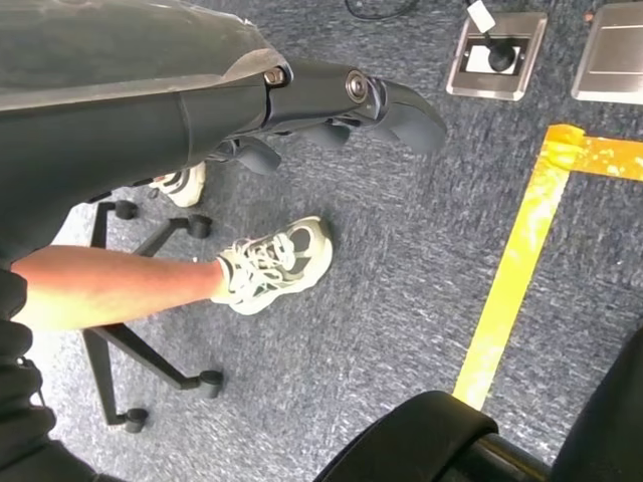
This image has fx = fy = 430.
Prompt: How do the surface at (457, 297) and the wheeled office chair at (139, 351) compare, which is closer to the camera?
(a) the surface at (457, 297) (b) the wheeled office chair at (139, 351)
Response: a

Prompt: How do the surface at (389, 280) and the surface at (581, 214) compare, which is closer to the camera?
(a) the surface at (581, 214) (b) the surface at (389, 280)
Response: a

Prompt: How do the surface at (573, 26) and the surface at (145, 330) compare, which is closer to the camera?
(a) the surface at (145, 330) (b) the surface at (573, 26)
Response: b

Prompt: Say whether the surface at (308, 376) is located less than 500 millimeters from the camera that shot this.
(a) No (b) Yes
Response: b

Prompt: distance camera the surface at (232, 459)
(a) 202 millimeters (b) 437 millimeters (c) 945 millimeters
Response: b

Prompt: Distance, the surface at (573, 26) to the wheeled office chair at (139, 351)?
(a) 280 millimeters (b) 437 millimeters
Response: b

